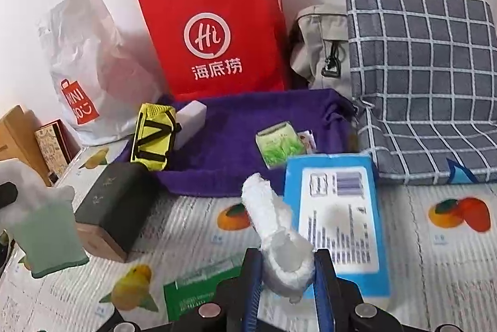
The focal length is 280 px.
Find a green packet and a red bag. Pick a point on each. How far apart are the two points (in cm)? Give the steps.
Green packet: pixel (277, 142), depth ≈ 37.0 cm
Red bag: pixel (216, 25), depth ≈ 39.8 cm
Difference in the image plane ≈ 23.1 cm
Depth difference = 39.8 - 37.0 = 2.8 cm
Total distance = sqrt(difference in the image plane^2 + depth difference^2) = sqrt(23.1^2 + 2.8^2) = 23.3 cm
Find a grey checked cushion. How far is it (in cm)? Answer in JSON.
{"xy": [423, 53], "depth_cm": 34.6}
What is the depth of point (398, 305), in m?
0.22
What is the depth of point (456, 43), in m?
0.34
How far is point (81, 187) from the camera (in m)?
0.42
